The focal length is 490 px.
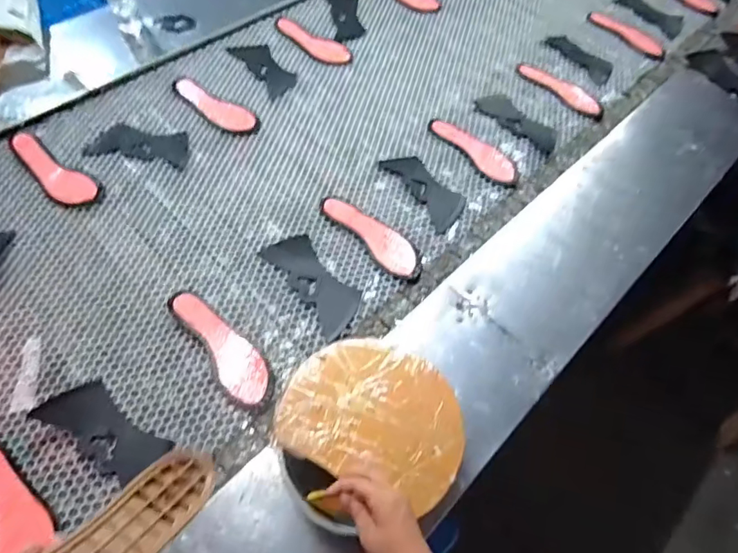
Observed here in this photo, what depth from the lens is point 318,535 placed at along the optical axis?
0.626m

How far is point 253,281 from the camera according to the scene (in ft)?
2.818

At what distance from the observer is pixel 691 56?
4.040ft

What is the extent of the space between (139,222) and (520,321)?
703 millimetres

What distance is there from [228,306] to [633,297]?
3.906 feet

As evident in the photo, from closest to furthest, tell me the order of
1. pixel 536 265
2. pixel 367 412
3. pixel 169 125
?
pixel 367 412 < pixel 536 265 < pixel 169 125

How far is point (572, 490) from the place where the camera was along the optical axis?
1.430 meters

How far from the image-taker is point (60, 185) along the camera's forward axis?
94.8 centimetres

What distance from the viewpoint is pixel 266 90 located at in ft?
3.688

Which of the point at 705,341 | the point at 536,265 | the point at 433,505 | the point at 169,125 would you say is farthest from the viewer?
the point at 705,341

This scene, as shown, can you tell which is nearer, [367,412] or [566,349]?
[367,412]

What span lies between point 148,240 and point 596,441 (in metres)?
1.325

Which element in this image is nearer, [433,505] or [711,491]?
[433,505]

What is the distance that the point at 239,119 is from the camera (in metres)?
1.063

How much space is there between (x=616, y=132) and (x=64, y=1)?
4.421 ft

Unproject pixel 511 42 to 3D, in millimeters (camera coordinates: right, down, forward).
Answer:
(368, -605, 1262)

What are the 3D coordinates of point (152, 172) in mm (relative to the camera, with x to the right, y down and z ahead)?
(-424, -204, 976)

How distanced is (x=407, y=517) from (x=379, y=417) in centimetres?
16.4

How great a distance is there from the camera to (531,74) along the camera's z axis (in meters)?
1.185

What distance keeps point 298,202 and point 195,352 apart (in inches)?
13.35

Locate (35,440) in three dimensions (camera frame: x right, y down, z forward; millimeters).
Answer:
(-470, 232, 713)

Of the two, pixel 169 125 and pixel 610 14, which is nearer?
pixel 169 125

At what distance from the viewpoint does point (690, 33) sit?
4.420ft
